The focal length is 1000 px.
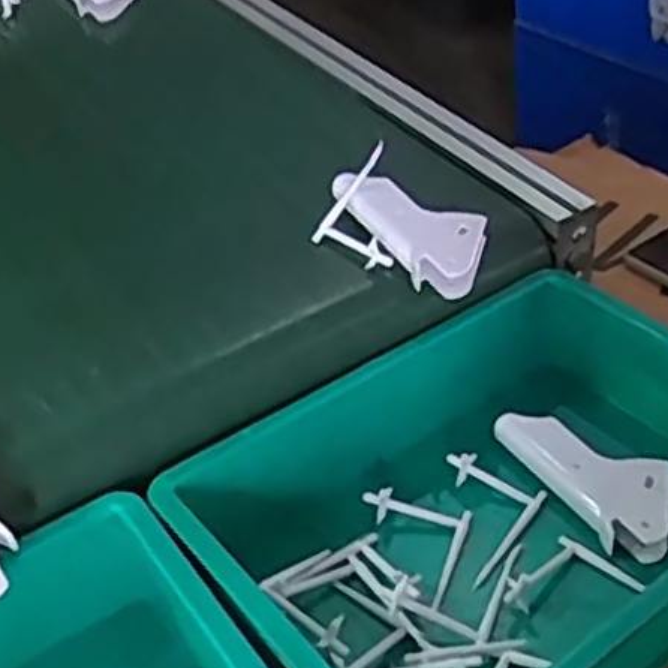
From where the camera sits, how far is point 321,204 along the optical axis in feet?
2.479

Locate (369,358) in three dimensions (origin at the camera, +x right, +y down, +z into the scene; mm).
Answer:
(25, 17, 683)

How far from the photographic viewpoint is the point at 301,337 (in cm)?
67.2

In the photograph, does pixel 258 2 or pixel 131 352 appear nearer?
pixel 131 352

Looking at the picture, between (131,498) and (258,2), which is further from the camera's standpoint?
(258,2)

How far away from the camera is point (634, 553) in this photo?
1.963 ft

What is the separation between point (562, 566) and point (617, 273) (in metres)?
0.335

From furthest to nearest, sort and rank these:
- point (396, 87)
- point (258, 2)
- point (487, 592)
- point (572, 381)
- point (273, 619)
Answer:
point (258, 2) → point (396, 87) → point (572, 381) → point (487, 592) → point (273, 619)

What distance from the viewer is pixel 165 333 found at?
66.7 cm

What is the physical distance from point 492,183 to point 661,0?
1.481m

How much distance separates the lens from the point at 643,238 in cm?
92.8

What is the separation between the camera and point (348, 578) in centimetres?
61.4

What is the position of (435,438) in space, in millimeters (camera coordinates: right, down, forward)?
(73, 74, 703)

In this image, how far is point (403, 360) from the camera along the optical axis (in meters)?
0.689

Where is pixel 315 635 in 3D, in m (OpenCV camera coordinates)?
(-0.010, 0.174, 0.570)

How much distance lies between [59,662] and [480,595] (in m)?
0.251

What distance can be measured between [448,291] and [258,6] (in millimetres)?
492

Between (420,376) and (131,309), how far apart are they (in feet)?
0.655

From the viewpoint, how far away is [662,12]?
2.036 m

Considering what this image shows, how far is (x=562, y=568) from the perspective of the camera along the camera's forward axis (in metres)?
0.597

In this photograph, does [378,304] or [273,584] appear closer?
[273,584]

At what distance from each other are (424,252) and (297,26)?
404mm

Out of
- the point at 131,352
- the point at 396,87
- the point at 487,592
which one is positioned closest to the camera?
the point at 487,592
